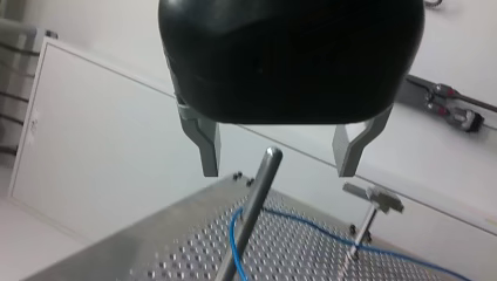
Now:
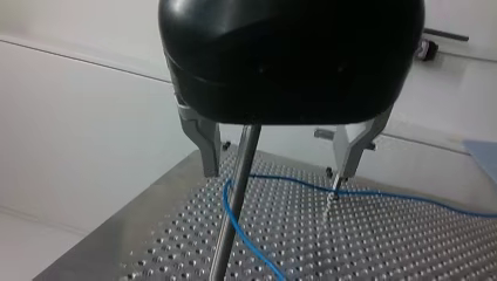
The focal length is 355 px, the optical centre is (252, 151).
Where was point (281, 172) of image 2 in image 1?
[303, 216]
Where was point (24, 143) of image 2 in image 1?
[62, 148]
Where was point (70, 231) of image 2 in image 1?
[85, 241]
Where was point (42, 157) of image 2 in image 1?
[76, 164]
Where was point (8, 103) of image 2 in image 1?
[57, 108]
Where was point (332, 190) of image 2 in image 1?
[352, 248]
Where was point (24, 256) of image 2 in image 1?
[35, 258]
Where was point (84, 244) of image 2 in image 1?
[87, 253]
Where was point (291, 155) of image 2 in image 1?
[315, 204]
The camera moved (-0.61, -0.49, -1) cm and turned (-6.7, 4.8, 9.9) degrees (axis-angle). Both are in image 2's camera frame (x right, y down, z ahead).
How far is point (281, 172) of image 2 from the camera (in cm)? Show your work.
Same point in image 1: (303, 216)
Lens distortion: small
Without the rotation = (303, 216) rotated by (6.7, -4.8, -9.9) degrees = (279, 167)
Parallax in y = 167 - 172 = -5 px, too small to triangulate
Depth by eye ≈ 63.0 cm
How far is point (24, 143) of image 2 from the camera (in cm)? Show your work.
Same point in image 1: (62, 148)
Lens distortion: small
Without the rotation = (62, 148) rotated by (6.7, -4.8, -9.9) degrees = (20, 143)
Parallax in x = 20 - 24 = -4 px, too small to triangulate
Depth by eye ≈ 135.6 cm
